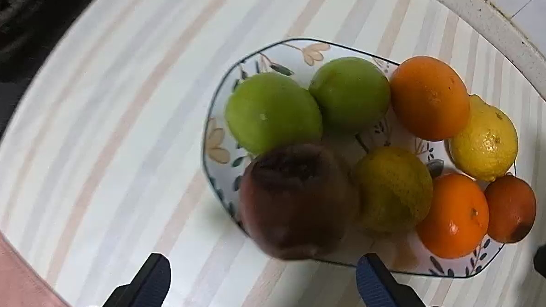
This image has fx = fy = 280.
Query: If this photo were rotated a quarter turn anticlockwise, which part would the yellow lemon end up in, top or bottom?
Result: Top.
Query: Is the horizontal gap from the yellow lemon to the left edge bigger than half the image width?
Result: Yes.
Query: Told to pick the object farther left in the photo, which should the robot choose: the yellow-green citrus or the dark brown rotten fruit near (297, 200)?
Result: The dark brown rotten fruit.
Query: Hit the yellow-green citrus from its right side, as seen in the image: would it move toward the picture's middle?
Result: Yes.
